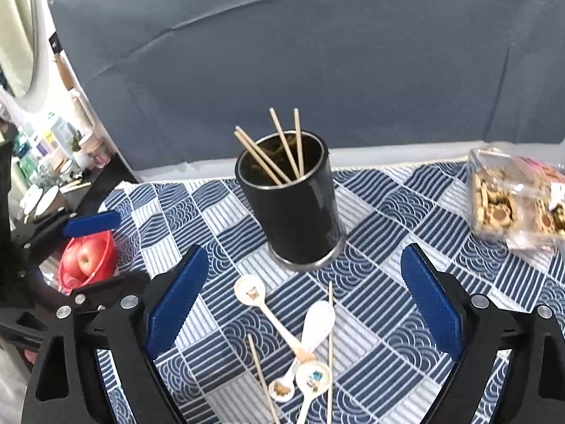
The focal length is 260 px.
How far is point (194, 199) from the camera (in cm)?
51.0
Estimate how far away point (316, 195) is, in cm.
27.4
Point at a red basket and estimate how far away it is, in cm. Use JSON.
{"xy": [106, 269], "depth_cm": 36.5}
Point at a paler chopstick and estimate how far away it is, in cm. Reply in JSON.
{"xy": [279, 174], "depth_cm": 32.6}
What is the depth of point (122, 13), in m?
0.350
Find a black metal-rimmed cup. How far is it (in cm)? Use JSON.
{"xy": [298, 216], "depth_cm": 28.1}
